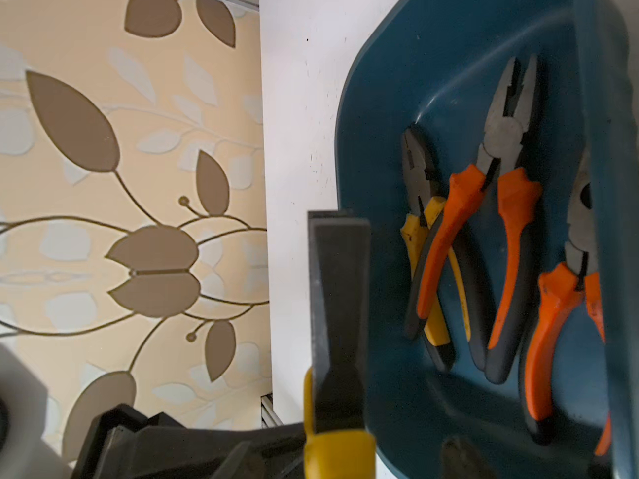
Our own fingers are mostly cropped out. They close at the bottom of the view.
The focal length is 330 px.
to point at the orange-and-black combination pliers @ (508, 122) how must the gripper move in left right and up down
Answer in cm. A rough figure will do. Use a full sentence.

The alignment correction needed for the orange-and-black combination pliers @ (508, 122) in the tool frame is 9 centimetres right and 8 centimetres up.

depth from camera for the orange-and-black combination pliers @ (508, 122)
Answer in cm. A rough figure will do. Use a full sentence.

Relative to the camera, the orange-and-black combination pliers @ (508, 122) sit at a depth of 18 centimetres.

